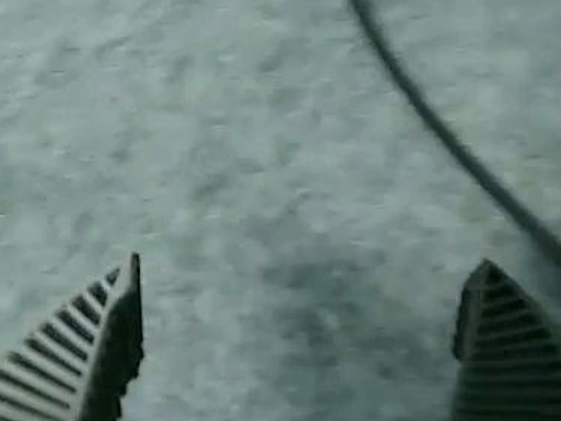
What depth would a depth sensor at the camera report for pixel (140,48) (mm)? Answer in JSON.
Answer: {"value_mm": 186}
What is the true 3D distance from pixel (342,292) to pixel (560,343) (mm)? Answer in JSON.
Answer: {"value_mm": 62}
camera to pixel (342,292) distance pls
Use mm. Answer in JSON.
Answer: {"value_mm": 157}
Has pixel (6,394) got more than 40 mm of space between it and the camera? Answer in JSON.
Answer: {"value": true}
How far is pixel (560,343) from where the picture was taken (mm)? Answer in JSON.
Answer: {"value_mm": 100}
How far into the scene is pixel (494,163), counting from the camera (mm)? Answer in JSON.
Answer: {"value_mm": 159}
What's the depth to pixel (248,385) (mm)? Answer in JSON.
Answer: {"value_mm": 157}
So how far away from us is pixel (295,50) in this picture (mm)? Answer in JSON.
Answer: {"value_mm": 175}
